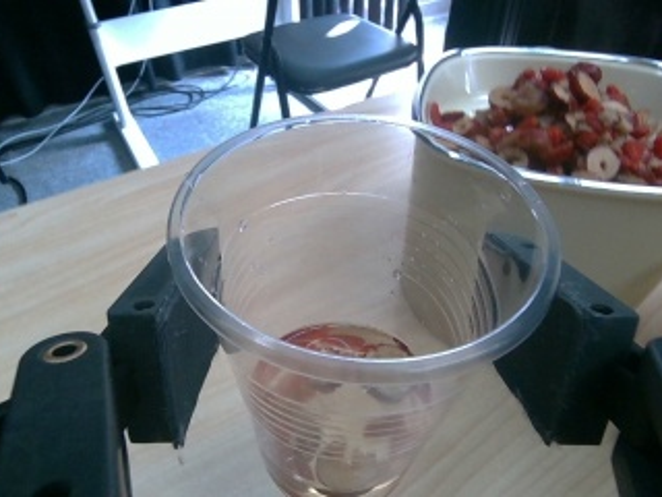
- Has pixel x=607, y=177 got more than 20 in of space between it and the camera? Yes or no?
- No.
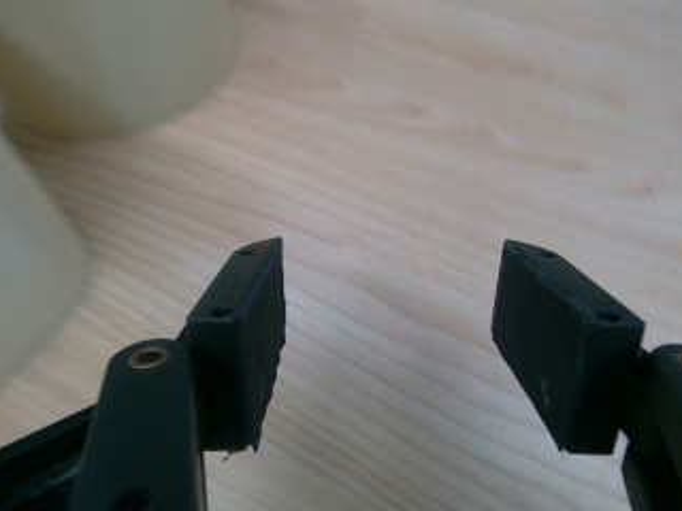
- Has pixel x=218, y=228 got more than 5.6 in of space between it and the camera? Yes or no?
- Yes.
